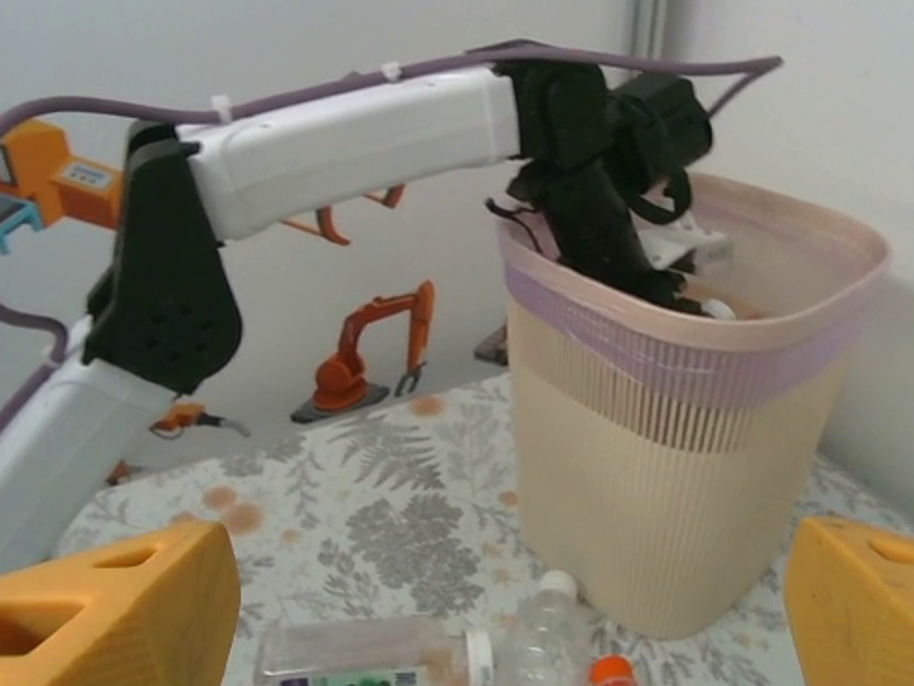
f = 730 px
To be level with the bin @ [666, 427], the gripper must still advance 31 cm.
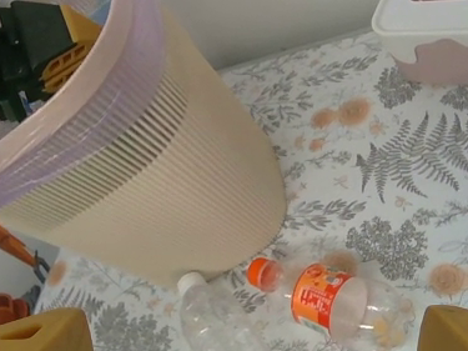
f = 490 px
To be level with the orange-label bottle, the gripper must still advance 26 cm.
